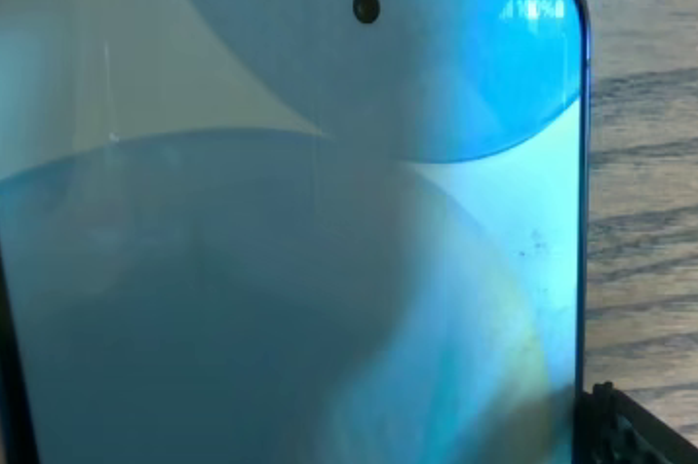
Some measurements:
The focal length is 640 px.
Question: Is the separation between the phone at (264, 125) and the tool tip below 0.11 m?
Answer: yep

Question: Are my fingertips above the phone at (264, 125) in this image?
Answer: nope

